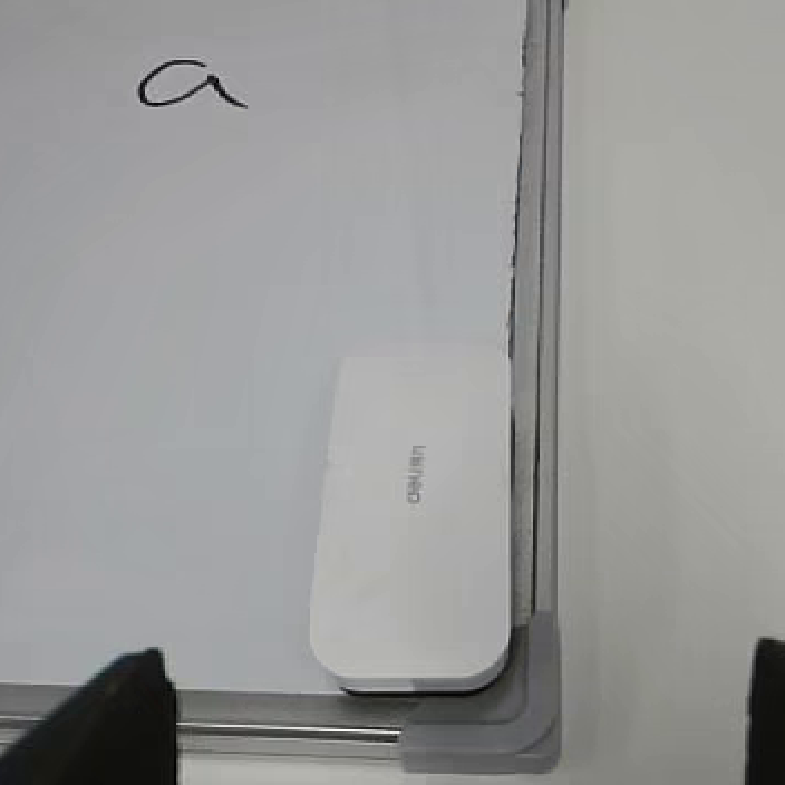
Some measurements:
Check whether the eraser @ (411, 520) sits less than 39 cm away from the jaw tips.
yes
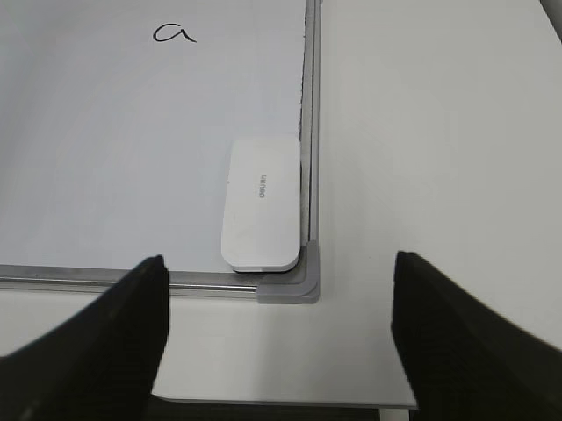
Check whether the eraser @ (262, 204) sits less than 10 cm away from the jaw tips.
no
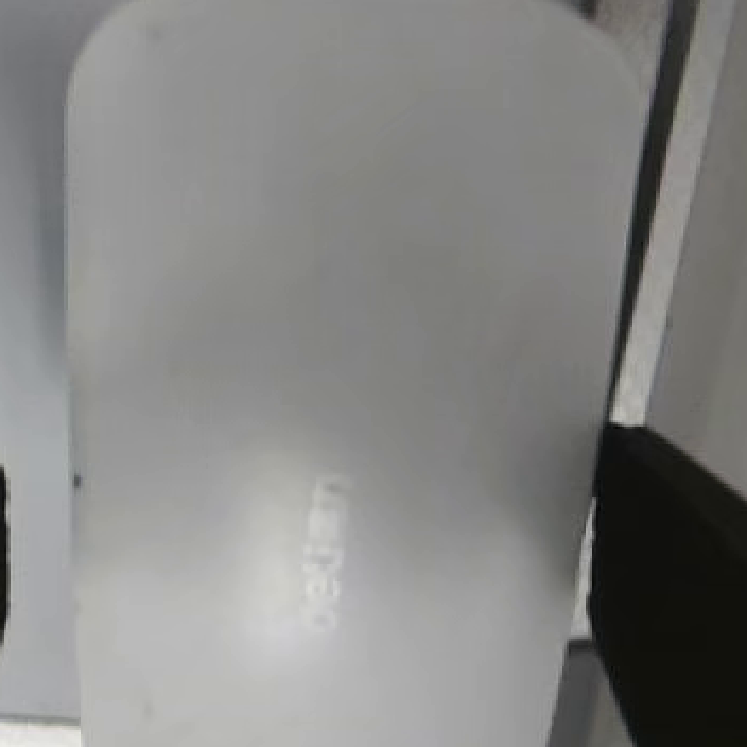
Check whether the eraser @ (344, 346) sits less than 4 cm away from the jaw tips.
yes
